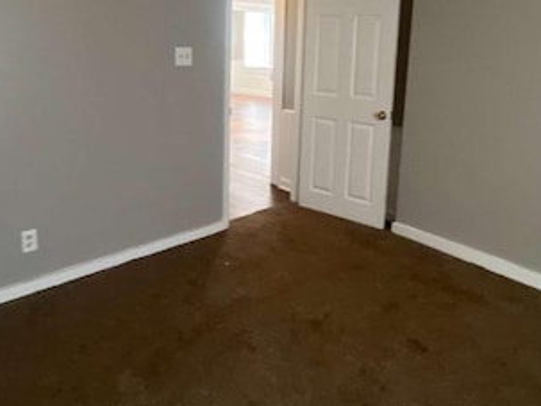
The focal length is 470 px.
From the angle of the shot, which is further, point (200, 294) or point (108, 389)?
point (200, 294)

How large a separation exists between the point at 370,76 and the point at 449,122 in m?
0.69

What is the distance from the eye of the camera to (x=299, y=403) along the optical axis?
2050 millimetres

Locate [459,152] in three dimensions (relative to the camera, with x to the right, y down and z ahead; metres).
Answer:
(1.27, -0.36, 3.09)

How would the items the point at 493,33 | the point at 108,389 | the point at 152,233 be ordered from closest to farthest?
the point at 108,389, the point at 493,33, the point at 152,233

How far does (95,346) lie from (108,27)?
66.2 inches

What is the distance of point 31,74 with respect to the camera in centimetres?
240

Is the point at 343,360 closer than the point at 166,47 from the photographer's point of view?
Yes

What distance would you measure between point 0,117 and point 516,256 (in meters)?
3.07

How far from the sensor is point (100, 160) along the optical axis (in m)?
2.81

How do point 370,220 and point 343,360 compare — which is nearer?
point 343,360

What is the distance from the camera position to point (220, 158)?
11.2ft

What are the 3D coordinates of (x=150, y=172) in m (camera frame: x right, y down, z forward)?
(-0.78, -0.22, 3.06)

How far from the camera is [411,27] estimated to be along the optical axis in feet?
10.4

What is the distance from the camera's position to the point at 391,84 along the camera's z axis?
3313mm

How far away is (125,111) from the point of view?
2.82 meters

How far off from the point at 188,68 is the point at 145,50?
33 cm

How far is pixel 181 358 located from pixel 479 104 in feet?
7.45

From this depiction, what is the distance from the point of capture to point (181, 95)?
120 inches

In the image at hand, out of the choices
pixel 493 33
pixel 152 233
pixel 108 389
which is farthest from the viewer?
pixel 152 233

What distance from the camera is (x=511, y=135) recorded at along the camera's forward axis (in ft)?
9.20

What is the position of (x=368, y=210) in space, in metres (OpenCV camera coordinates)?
(0.77, 0.02, 3.71)

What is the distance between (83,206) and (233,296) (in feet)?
3.38
